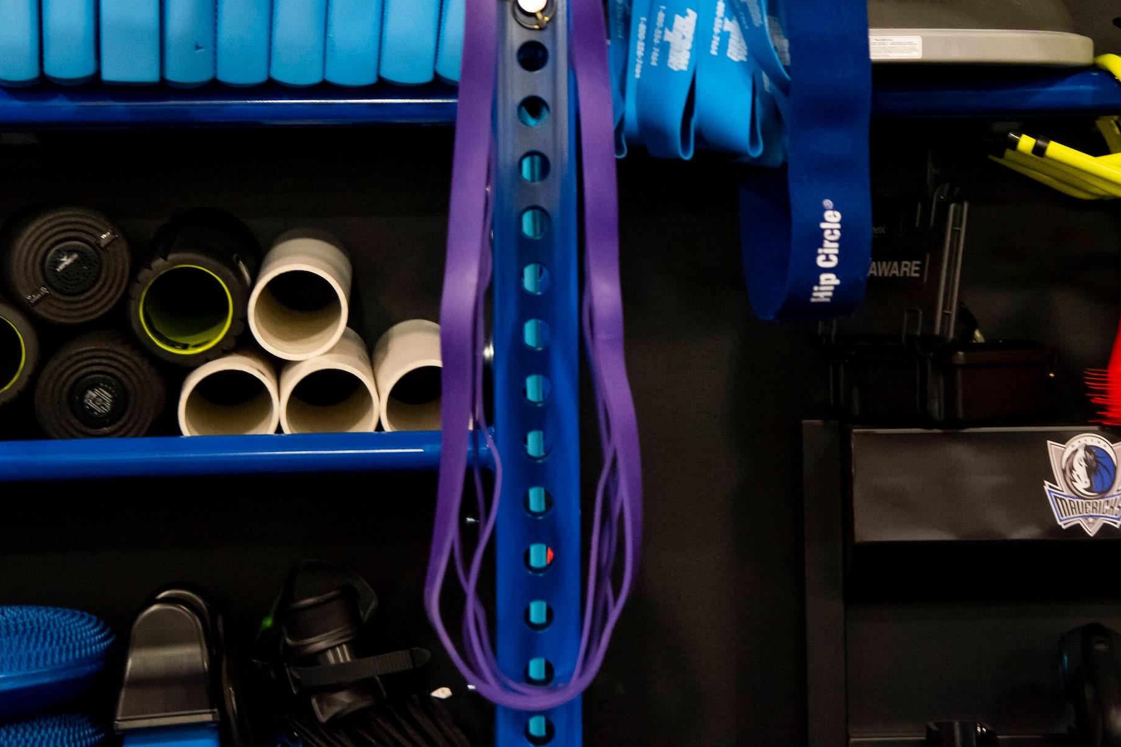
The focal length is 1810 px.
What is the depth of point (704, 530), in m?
2.191
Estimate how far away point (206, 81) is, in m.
1.866
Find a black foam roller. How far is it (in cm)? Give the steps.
Position in the image: (194, 287)
Opposite edges: (163, 359), (225, 214)
Span in pixels = √((225 - 163)² + (359 - 214)²) = 158 px
Real span ≈ 17.2 cm
Depth = focal length · real span / span in pixels = 1810 · 17.2 / 158 = 197.0 cm
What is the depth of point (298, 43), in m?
1.851
